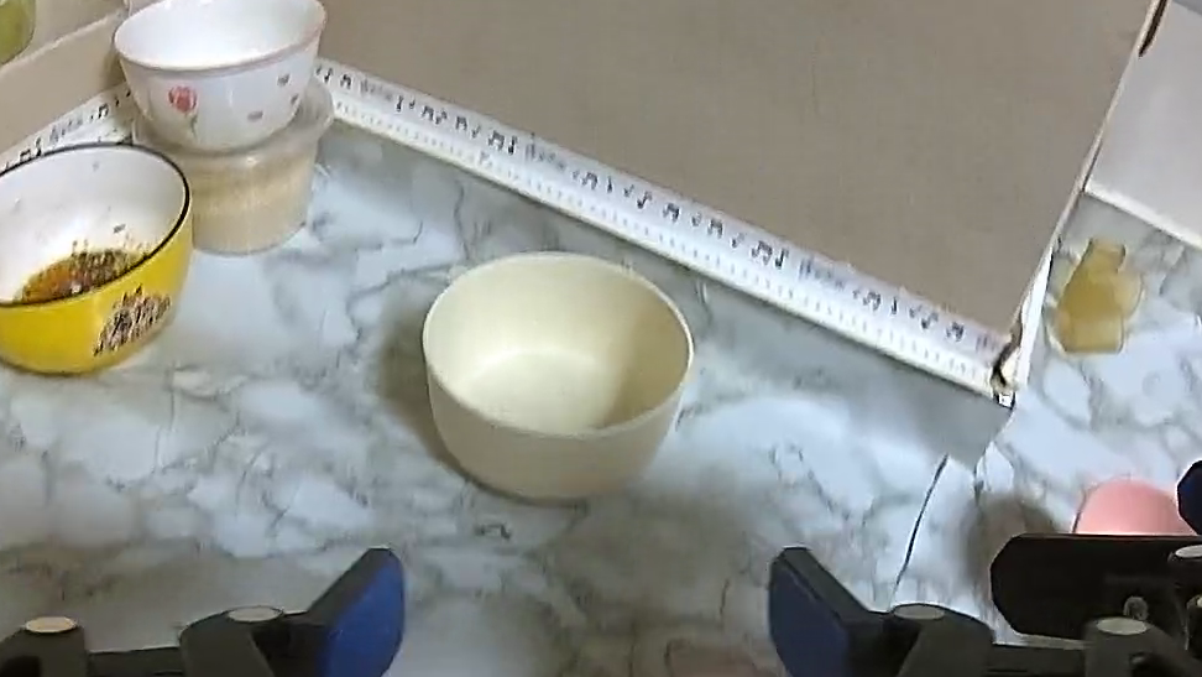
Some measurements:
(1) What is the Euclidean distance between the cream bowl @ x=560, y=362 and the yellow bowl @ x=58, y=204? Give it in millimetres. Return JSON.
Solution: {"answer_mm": 280}
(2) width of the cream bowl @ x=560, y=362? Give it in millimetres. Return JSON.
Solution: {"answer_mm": 111}
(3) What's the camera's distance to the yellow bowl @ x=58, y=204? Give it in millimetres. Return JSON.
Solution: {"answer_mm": 430}
